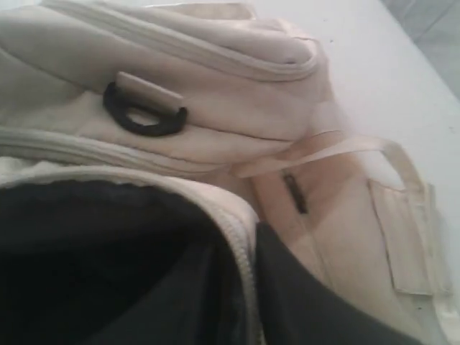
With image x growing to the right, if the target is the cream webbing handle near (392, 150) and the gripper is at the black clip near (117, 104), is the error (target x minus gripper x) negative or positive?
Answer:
Positive.
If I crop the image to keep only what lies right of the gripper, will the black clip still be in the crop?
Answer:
No.
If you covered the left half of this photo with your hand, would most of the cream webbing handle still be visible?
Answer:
Yes.
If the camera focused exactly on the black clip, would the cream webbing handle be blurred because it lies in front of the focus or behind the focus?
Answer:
Behind the focus.
